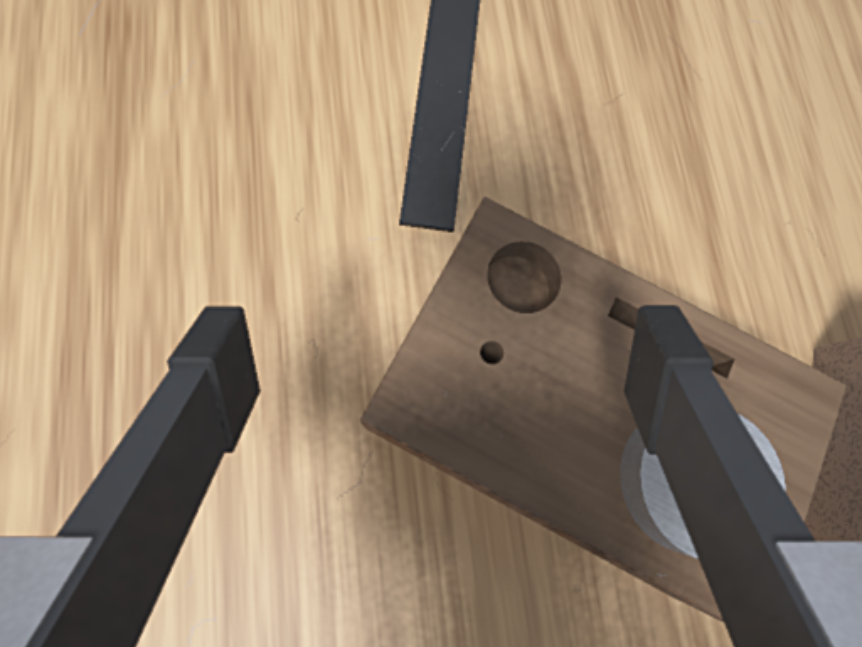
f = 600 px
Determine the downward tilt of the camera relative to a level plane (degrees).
77°.
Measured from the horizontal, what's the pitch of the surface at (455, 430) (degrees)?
0°.
